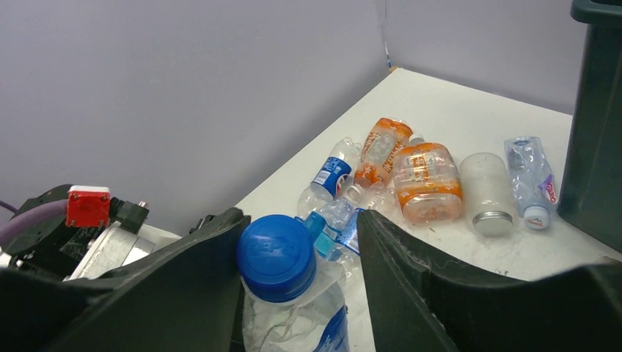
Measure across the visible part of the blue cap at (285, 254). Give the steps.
Real size ~ 2.7 cm
Endpoints: (241, 272), (312, 244)
Size in pixels = sqrt((312 - 241)**2 + (272 - 244)**2) = 76 px
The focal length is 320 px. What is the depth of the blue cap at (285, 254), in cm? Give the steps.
Depth = focal length * real size / size in pixels = 320 * 2.7 / 76 = 11.4 cm
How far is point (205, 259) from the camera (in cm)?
9.2
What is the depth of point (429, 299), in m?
0.07
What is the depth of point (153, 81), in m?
0.59
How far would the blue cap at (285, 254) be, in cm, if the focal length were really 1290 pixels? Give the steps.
Depth = focal length * real size / size in pixels = 1290 * 2.7 / 76 = 45.8 cm
